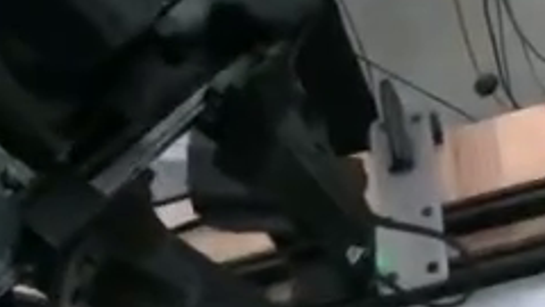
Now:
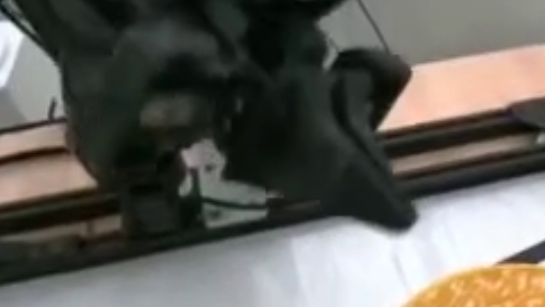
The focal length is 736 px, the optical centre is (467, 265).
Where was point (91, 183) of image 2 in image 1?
[271, 247]
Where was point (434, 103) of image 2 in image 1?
out of view
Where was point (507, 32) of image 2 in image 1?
out of view
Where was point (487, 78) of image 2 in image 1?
out of view
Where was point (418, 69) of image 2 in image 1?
out of view
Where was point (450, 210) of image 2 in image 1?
out of view
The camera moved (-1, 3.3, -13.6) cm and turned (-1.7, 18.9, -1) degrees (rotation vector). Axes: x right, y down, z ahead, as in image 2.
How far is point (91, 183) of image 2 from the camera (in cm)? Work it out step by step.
In image 1: (271, 247)
Lens distortion: small
Without the rotation = (271, 247) rotated by (1.7, -18.9, 1) degrees = (-26, 214)
Disparity in x = -26 − 91 = -117 px
Pixels from centre = -26 − 467 = -493 px
Depth = (focal length × move right − pixels from centre × move ahead) / disparity = (736 × (-1) − (-493) × (-13.6)) / (-117) = (-736 − 6704.8) / (-117) = -7440.8 / (-117) = 63.6 cm
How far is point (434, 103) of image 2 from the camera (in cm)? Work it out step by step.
In image 1: out of view, so can't triangulate
Depth ≈ 74.5 cm
